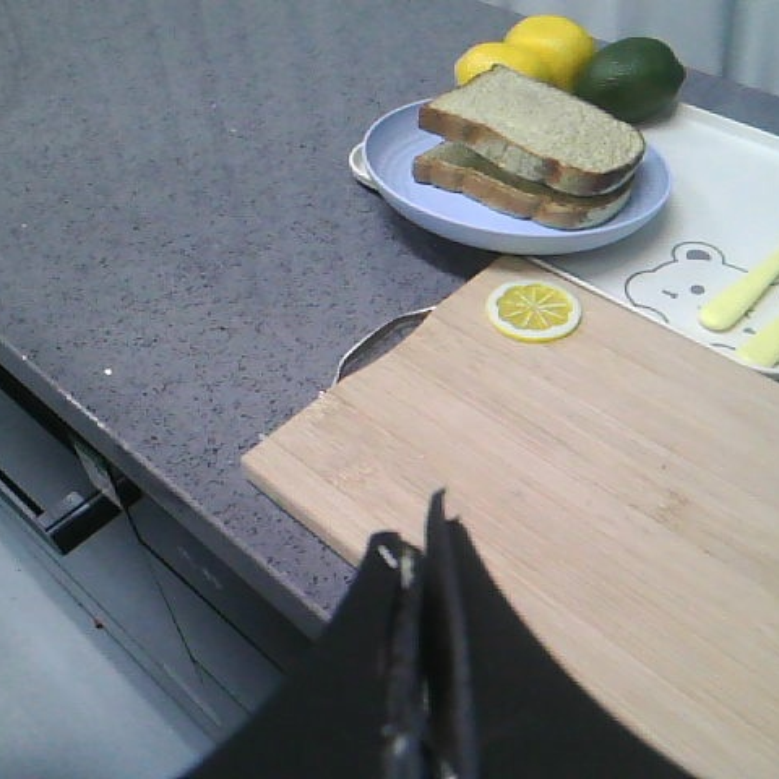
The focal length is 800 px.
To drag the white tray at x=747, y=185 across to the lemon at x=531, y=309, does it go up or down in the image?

Down

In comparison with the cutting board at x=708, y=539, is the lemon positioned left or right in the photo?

Left

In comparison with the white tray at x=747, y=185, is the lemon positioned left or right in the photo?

Left

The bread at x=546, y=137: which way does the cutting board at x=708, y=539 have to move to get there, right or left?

Left

